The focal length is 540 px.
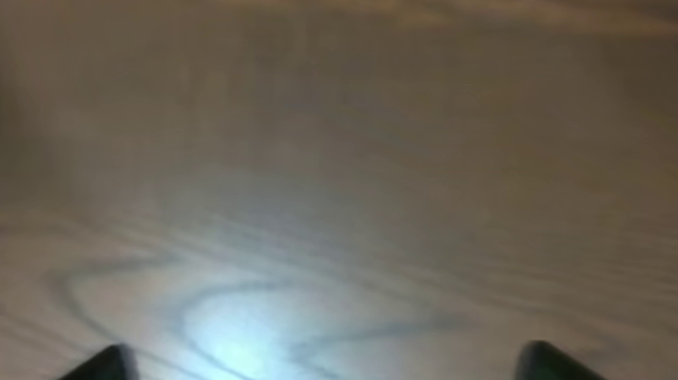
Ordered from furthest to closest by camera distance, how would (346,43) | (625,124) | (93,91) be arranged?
(93,91) > (346,43) > (625,124)

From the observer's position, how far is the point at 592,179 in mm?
319

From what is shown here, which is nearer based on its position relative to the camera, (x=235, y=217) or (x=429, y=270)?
(x=429, y=270)

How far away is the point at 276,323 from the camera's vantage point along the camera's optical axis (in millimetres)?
358

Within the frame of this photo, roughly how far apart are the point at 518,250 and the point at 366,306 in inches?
3.94

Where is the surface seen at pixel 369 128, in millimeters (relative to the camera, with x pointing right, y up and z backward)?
(19, 40, -345)

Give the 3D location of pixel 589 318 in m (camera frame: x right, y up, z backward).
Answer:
(0.147, -0.075, -0.319)

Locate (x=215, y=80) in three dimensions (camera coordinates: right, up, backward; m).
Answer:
(-0.085, 0.076, -0.366)

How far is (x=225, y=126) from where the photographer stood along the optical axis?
0.365 metres

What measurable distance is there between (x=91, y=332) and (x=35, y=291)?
2.24 inches

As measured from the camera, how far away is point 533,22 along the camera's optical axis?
32.5cm

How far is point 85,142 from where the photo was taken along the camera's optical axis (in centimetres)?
38.8

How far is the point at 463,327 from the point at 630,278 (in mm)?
100

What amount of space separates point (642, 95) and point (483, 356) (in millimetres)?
179

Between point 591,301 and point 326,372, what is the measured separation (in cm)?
16.8

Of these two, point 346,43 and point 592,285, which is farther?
point 346,43

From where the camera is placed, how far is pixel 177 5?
0.372 m

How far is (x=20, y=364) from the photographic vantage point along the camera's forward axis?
0.400 m

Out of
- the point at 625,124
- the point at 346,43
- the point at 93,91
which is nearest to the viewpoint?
the point at 625,124

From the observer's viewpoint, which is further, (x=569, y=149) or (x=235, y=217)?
(x=235, y=217)

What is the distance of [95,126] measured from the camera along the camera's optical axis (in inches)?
15.18

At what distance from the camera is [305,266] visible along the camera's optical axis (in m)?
0.354

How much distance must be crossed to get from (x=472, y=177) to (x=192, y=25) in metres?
0.216
